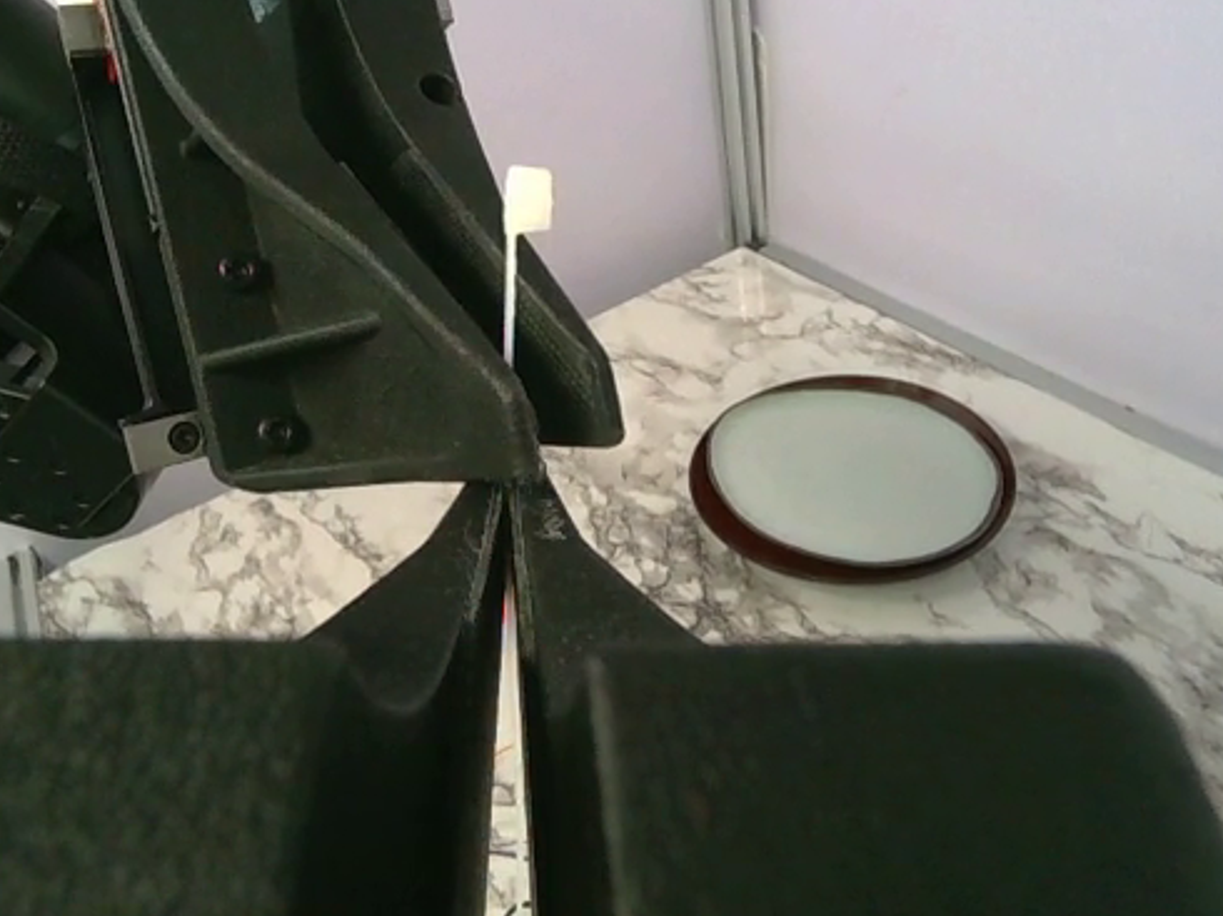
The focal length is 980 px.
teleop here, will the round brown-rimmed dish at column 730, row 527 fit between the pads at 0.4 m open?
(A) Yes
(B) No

(A)

